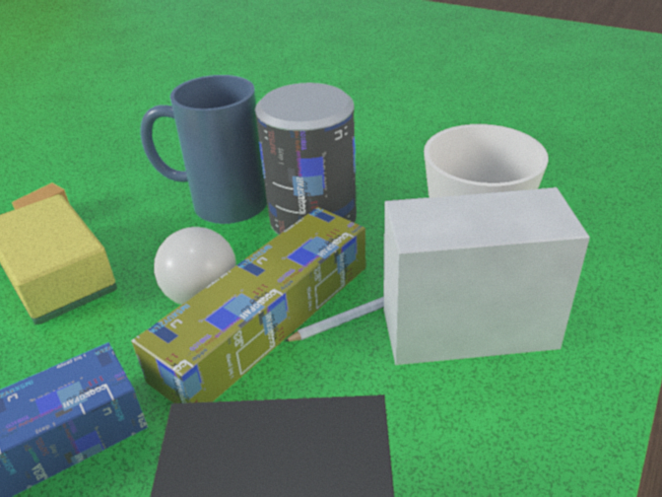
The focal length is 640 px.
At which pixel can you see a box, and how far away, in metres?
(480, 274), 0.371 metres

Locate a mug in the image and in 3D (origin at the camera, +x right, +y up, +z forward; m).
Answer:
[214, 146], at (-0.091, 0.080, 0.501)

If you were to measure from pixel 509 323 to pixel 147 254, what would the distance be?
29.1cm

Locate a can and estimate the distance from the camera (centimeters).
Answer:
[307,152], 46.2 centimeters

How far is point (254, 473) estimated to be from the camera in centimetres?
27.0

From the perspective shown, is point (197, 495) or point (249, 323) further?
point (249, 323)

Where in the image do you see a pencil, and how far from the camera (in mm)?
(337, 319), 441 mm

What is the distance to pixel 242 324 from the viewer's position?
0.393m

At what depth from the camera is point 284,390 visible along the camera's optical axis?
15.86 inches

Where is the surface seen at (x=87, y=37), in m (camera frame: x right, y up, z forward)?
(-0.349, 0.301, 0.921)

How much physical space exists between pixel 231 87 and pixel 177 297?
195 millimetres

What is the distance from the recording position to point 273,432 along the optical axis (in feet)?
0.938

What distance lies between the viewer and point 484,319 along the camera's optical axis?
1.293 feet

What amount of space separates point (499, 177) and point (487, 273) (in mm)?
147

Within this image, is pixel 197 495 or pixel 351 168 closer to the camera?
pixel 197 495

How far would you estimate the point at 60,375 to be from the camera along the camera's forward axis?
37.3cm

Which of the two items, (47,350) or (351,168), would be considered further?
(351,168)

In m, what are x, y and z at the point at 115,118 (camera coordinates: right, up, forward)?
(-0.239, 0.144, 0.714)

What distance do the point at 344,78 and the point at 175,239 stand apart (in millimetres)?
411

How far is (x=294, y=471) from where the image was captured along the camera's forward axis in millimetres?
270

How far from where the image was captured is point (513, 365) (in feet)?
1.343
